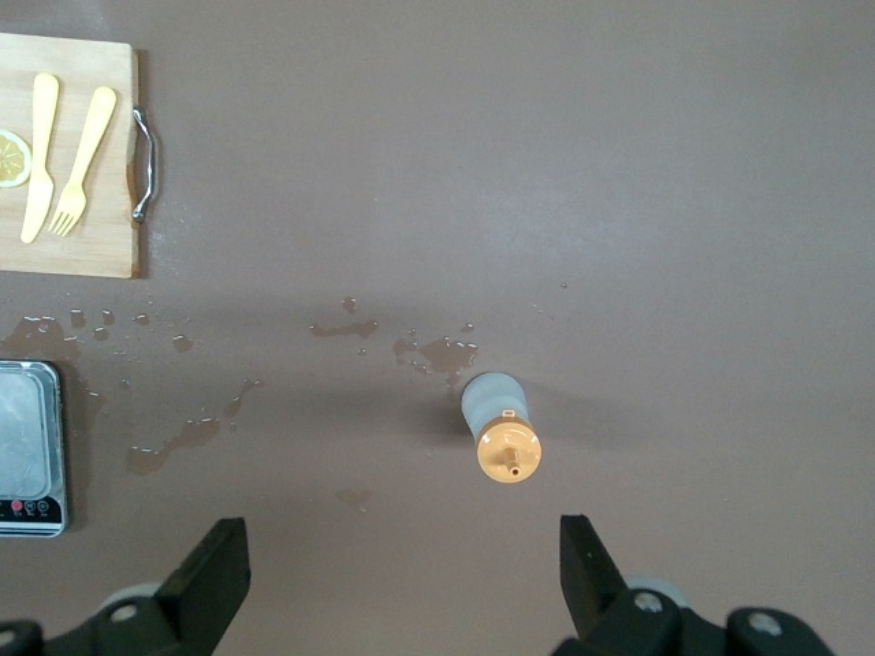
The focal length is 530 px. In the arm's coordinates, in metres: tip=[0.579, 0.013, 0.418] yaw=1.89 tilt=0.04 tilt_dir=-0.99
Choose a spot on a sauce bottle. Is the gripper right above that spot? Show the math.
Sauce bottle: pixel (499, 428)
Where the gripper would land: (440, 336)
Gap right in the picture ≈ 0.052 m
Gap up in the picture ≈ -0.056 m
Picture right, in the arm's axes = (cos(yaw), sin(yaw)) = (cos(1.89), sin(1.89)) = (-0.314, 0.949)
Picture up, in the arm's axes = (-sin(yaw), cos(yaw)) = (-0.949, -0.314)
Move = gap right * picture right + gap up * picture up = 0.052 * (-0.314, 0.949) + (-0.056) * (-0.949, -0.314) = (0.037, 0.067) m
New position = tip + move = (0.579, 0.013) + (0.037, 0.067) = (0.616, 0.080) m
Distance to move = sqrt(0.037^2 + 0.067^2) = 0.077 m
Lined up (within 0.02 m)? 0.077 >= 0.02, so no
